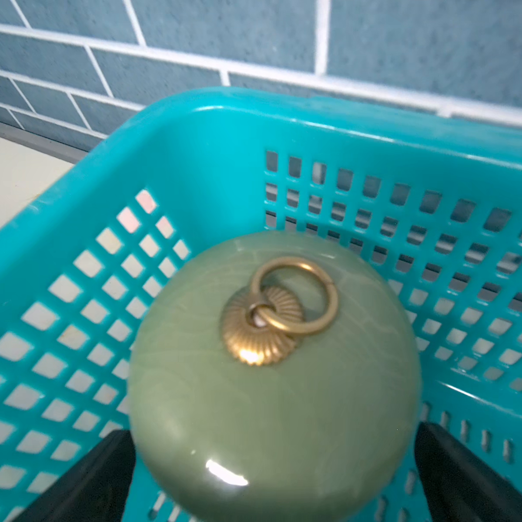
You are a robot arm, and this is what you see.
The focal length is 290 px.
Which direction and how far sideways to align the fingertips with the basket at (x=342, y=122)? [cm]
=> Estimate: 2.7 centimetres to the right.
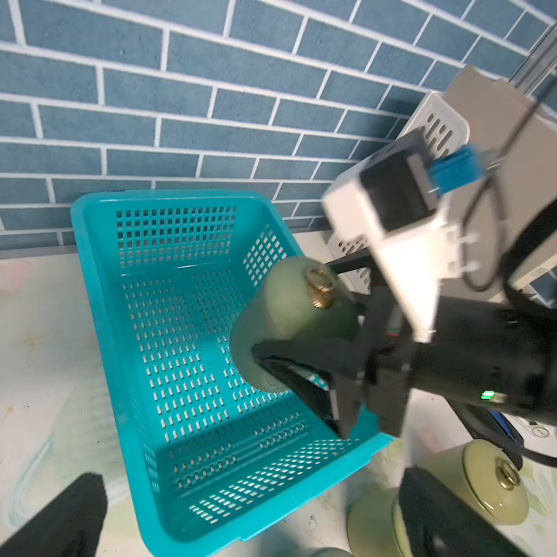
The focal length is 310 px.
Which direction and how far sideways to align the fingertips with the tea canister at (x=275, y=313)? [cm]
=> Estimate: 1.5 centimetres to the right.
